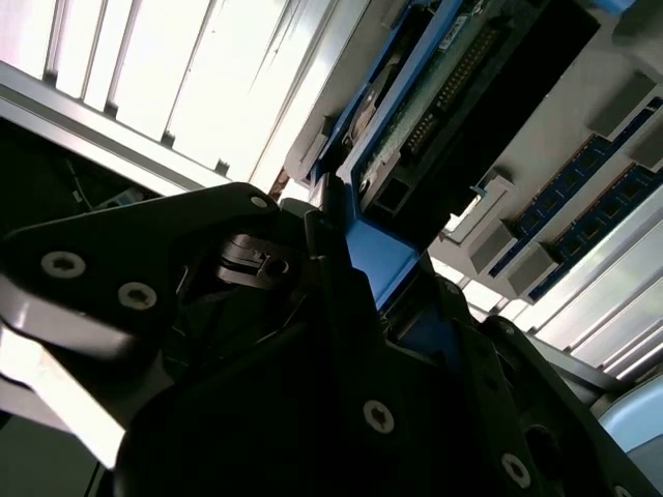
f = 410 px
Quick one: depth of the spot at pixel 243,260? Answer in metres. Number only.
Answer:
0.107
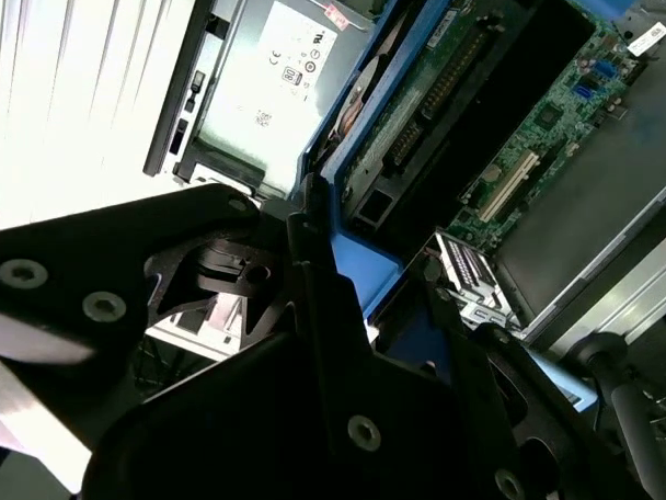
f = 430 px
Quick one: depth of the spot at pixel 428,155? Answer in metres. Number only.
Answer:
0.124
